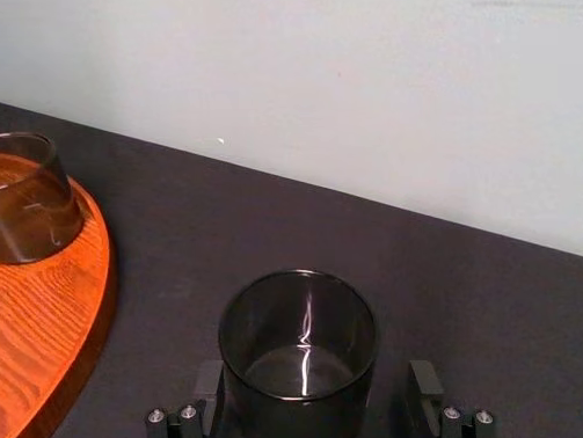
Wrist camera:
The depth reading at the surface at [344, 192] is 38.4 centimetres.
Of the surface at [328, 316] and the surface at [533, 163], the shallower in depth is the surface at [328, 316].
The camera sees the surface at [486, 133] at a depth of 30.9 centimetres.
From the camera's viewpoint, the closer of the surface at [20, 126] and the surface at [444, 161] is the surface at [444, 161].
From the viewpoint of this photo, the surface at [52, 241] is 30.5 centimetres away.
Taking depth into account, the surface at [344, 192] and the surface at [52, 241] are 22.1 centimetres apart.
